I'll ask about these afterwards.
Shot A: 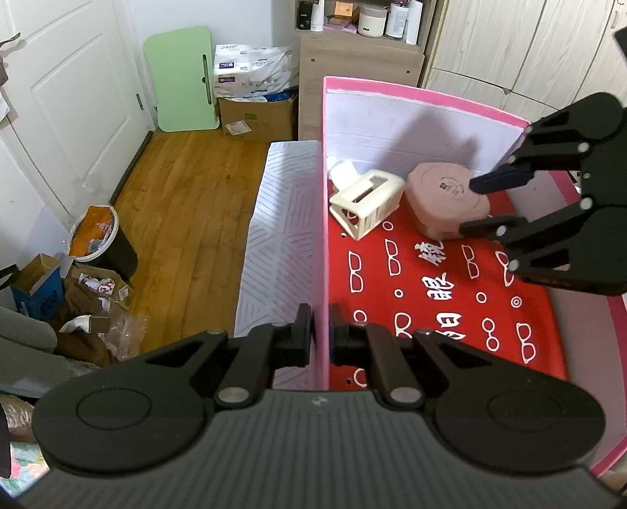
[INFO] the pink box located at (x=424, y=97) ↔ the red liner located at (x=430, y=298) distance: 6 inches
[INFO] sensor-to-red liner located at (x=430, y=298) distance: 8 inches
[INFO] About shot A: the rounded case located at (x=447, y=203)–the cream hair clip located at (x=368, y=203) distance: 3 inches
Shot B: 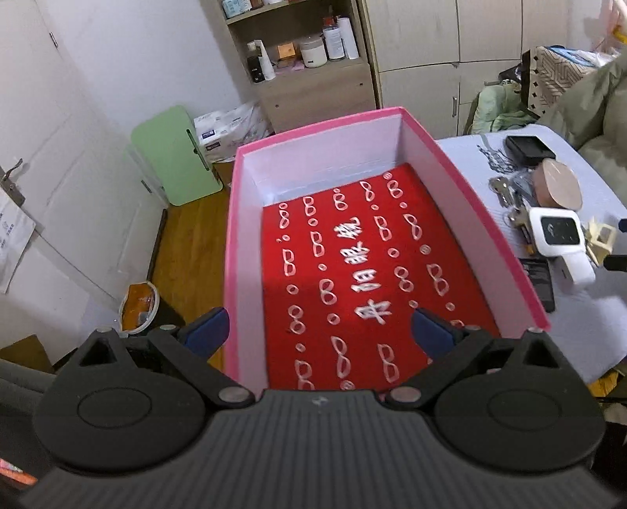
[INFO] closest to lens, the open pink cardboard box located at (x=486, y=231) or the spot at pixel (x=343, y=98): the open pink cardboard box located at (x=486, y=231)
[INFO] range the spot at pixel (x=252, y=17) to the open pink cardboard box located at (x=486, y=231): 50 inches
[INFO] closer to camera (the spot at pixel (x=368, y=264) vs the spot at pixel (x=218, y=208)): the spot at pixel (x=368, y=264)
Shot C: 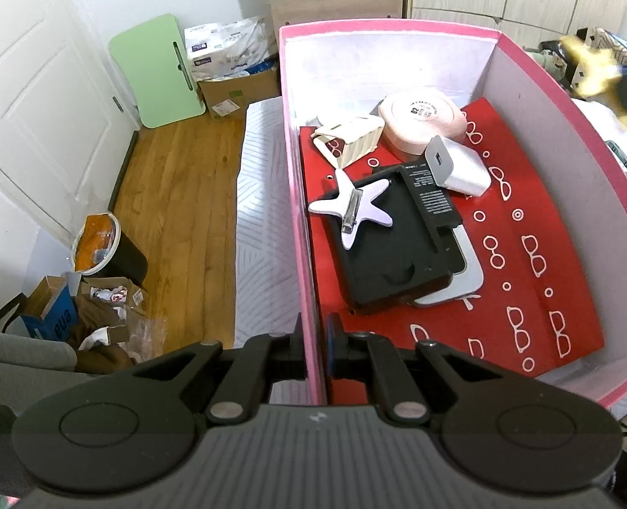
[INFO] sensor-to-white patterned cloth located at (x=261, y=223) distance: 9 inches
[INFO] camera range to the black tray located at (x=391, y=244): 7 inches
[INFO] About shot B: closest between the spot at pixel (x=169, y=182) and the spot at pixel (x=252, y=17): the spot at pixel (x=252, y=17)
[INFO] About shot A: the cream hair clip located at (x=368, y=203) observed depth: 8 inches
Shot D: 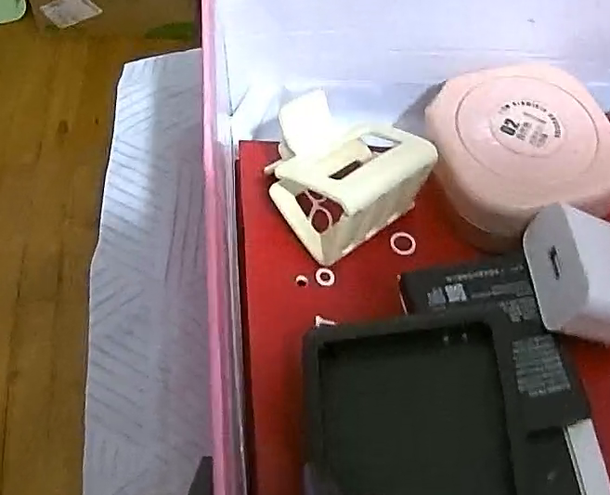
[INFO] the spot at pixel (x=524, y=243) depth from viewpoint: 9 inches
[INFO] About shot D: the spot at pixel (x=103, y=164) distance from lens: 46 inches
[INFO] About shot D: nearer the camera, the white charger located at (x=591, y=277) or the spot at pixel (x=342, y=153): the white charger located at (x=591, y=277)
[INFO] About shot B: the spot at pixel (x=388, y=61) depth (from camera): 37 inches
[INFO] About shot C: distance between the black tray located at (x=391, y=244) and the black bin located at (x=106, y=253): 37 inches
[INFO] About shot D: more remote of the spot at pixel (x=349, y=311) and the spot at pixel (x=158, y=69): the spot at pixel (x=158, y=69)
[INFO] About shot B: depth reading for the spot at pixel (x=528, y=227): 11 inches
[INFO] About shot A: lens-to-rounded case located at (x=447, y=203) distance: 9 inches
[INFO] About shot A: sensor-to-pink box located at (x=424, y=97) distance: 8 inches
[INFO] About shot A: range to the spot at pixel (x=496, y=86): 33 inches
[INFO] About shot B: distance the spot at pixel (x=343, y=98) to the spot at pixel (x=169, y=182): 44 inches
